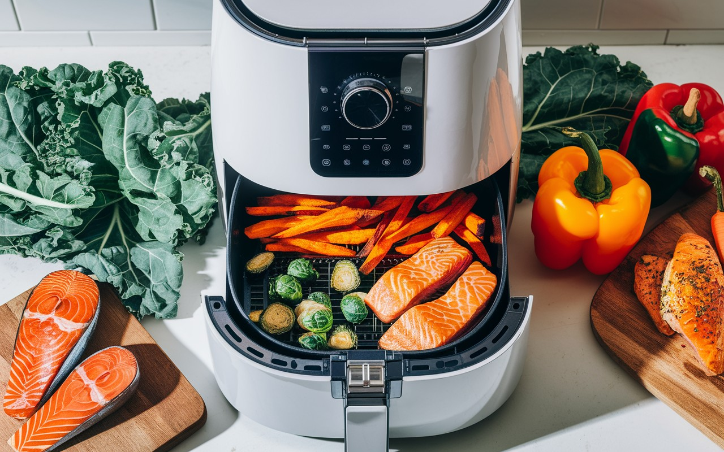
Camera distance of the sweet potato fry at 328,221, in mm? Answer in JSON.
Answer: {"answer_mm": 966}
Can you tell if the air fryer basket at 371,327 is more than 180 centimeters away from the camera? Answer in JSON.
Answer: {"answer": false}
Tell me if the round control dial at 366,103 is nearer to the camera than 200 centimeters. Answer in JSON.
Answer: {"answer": true}
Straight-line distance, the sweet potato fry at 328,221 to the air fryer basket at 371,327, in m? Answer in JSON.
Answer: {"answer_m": 0.103}
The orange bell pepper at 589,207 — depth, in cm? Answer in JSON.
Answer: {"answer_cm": 99.9}
